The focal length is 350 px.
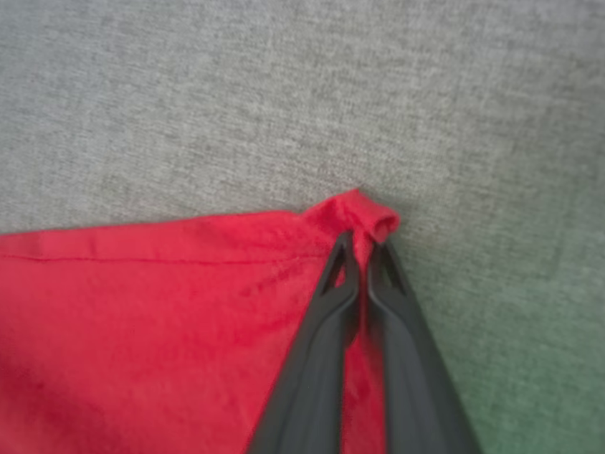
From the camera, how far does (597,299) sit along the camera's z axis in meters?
0.077

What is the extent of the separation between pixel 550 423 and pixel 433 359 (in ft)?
0.181

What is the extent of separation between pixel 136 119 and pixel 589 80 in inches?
5.26

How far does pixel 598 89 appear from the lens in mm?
74

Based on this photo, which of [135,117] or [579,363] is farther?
[135,117]

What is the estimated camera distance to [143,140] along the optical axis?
0.123 metres

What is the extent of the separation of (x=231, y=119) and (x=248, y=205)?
27mm

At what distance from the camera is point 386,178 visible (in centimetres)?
9.4

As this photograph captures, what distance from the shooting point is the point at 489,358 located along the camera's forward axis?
8.7 cm

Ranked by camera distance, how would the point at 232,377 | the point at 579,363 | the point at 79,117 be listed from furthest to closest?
the point at 79,117, the point at 232,377, the point at 579,363

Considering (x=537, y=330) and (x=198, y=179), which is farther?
(x=198, y=179)

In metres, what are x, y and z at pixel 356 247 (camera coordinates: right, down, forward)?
(0.014, 0.005, 0.092)

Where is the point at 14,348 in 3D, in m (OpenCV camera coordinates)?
(-0.109, 0.047, 0.147)

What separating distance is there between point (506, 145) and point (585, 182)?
0.021 m

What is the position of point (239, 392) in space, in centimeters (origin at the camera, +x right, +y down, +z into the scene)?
(-1.9, 5.0, 11.1)

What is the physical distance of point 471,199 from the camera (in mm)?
86

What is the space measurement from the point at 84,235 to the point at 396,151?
110 mm

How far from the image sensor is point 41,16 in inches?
5.45

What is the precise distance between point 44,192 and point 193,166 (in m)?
0.065

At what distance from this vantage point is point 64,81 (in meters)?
0.135

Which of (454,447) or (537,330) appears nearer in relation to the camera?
(454,447)

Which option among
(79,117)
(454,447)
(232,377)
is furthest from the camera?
(79,117)

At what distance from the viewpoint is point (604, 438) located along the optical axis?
0.258 feet
